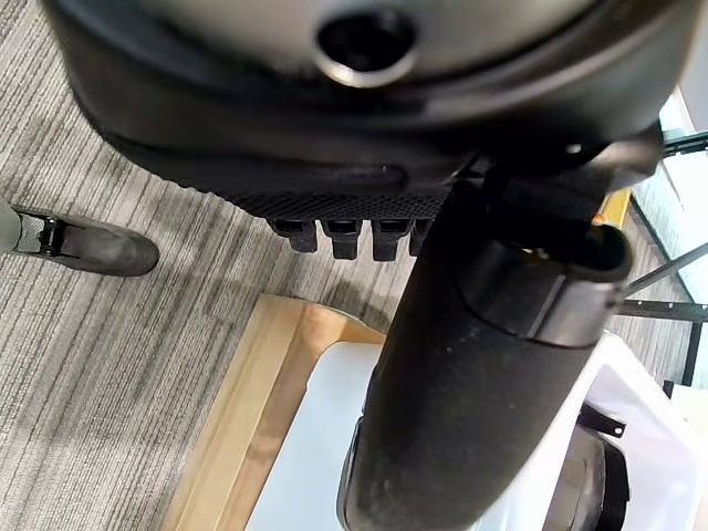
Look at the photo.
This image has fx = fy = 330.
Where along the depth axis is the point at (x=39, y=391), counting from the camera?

0.401 meters

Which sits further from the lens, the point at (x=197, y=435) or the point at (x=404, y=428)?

The point at (x=197, y=435)

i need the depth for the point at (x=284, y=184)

0.062 meters

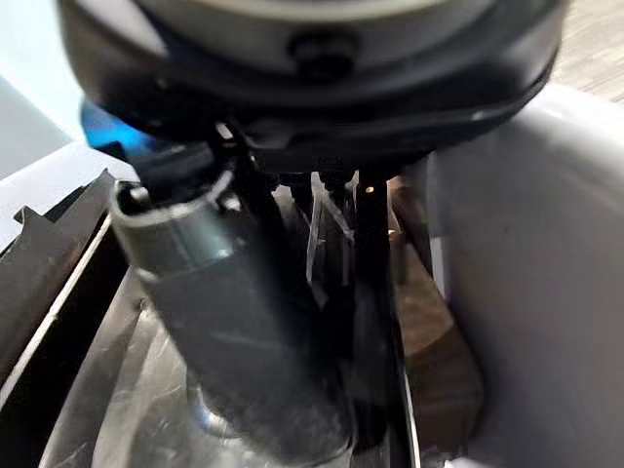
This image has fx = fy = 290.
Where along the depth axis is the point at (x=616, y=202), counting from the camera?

0.066 meters

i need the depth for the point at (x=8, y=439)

0.087 meters

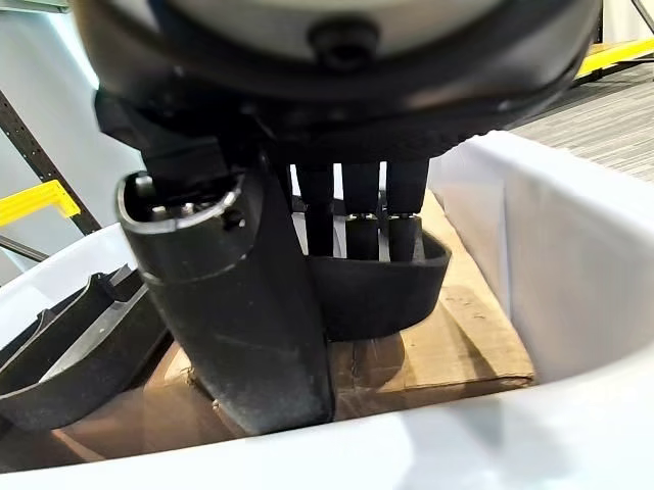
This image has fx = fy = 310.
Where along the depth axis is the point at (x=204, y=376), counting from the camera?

0.077 meters

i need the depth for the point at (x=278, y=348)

0.077 meters

